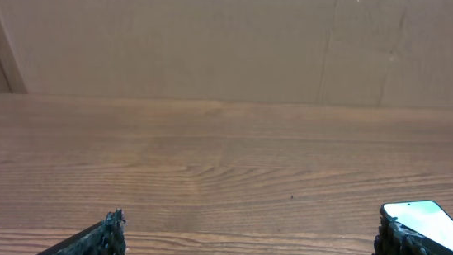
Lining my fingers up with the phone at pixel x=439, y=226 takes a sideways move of 8 in right.
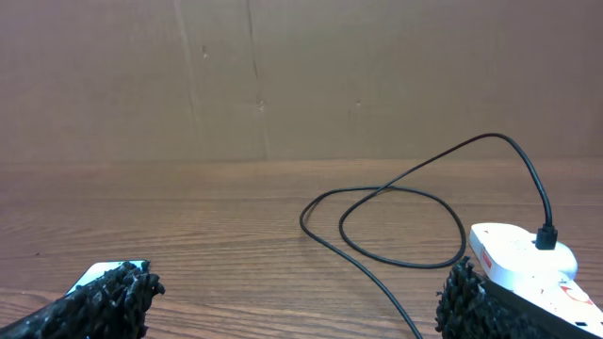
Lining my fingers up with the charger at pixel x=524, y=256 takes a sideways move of 8 in right.
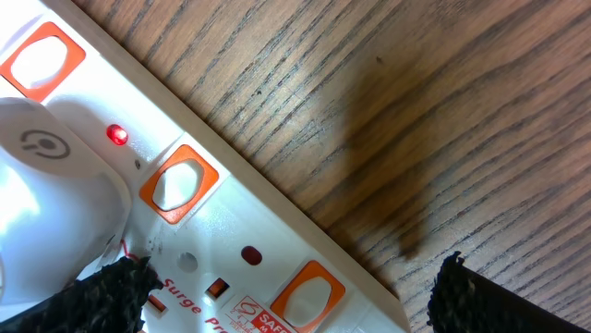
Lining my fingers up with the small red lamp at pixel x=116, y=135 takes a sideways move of 2 in left.
